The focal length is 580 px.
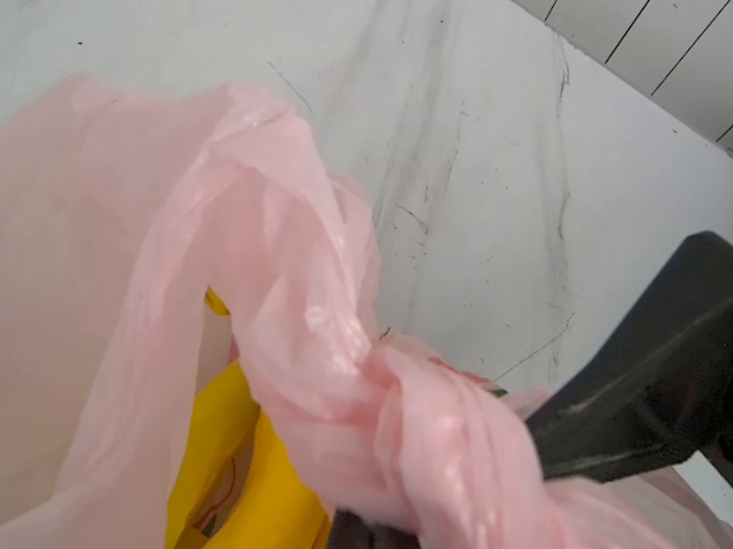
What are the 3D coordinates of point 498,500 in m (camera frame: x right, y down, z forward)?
(0.018, 0.029, 0.087)

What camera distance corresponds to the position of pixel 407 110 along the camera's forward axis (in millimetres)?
457

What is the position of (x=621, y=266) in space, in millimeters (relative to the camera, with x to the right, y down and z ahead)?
(191, -8, 444)

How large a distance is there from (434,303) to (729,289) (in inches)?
9.93

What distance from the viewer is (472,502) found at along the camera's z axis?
0.284ft

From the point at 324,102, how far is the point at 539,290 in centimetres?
20.5

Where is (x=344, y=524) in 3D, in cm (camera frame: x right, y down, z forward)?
(-0.3, 3.5, 9.4)

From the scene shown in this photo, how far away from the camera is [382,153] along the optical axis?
0.431 metres

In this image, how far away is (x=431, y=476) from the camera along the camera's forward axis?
0.087 meters

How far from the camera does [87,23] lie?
16.18 inches

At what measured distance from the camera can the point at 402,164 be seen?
16.98 inches

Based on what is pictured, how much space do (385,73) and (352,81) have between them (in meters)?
0.034

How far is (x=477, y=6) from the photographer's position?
0.548 meters

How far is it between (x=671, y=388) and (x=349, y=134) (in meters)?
0.325

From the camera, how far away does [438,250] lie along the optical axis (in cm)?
40.5

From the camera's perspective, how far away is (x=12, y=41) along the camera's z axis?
15.24 inches
